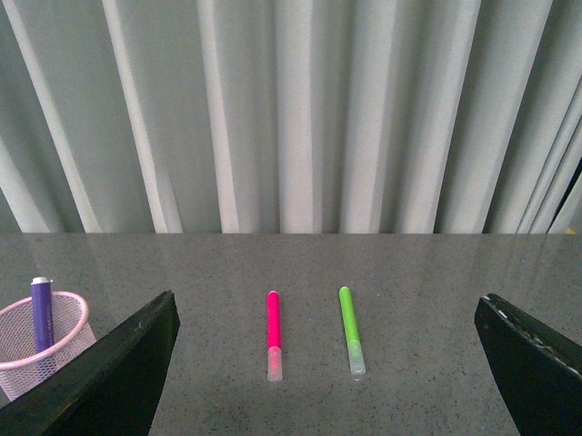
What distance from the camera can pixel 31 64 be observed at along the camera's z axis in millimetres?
499

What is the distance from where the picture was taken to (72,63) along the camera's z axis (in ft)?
1.726

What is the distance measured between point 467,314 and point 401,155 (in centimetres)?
28.6

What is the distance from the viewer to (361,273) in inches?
21.77

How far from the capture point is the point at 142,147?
1.867ft

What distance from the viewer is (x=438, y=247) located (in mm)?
616

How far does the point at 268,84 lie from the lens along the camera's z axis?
57.9cm

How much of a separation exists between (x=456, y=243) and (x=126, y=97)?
57.9 cm

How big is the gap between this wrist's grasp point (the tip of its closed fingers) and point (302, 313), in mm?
388

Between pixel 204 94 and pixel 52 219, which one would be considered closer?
pixel 204 94

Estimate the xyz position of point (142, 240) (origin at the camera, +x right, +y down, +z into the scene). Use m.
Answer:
(-0.266, 0.032, 0.645)

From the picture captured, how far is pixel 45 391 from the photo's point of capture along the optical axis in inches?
2.52

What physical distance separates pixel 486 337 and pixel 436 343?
37.5 cm

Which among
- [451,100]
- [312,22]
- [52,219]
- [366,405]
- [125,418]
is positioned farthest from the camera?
[52,219]

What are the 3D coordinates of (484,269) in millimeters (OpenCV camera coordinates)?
(301, 73, 561)

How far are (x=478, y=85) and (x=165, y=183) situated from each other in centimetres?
52.1

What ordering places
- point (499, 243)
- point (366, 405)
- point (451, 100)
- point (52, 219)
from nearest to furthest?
1. point (366, 405)
2. point (451, 100)
3. point (499, 243)
4. point (52, 219)

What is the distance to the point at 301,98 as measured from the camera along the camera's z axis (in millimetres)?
541

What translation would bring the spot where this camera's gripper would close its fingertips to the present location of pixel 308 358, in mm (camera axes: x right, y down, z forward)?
(12, 133, 312)

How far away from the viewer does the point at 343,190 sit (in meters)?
0.651

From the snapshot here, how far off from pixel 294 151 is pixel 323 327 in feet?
0.934

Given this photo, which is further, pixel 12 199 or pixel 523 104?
pixel 12 199

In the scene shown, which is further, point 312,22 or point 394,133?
point 394,133

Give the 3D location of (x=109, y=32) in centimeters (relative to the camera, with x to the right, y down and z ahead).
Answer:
(-26.5, -27.8, 52.3)

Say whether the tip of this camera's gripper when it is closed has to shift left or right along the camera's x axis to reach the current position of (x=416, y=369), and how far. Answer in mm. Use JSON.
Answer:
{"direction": "right", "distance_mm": 131}

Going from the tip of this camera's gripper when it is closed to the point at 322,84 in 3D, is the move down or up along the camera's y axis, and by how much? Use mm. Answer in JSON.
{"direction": "up", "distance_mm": 228}

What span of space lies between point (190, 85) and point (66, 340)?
0.416m
